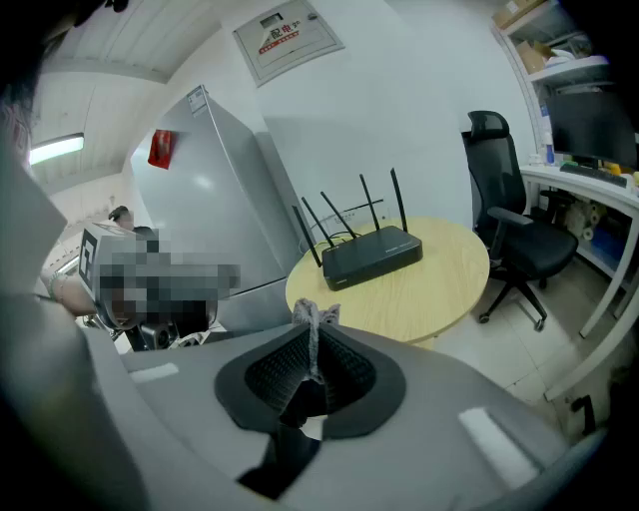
Which one is less deep in the scene, the spot at (315, 317) or the spot at (410, 321)? Reply in plain English.
=> Pretty sure it's the spot at (315, 317).
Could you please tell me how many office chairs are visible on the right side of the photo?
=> One office chair.
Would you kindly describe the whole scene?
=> The view shows an indoor room with white walls, seen through a wide-angle camera with a grey gripper in the foreground. A black router with upright antennas sits on a round, light wood-coloured table, with a tall grey cabinet-like object behind it to the left. On the right are a black office chair and a white desk with a monitor and keyboard, while a partly pixelated area appears on the left.
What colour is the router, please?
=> Black.
Tell me the distance from the viewpoint to the spot at (193, 251). Reply in plain English.
=> Roughly 52 cm from the viewpoint.
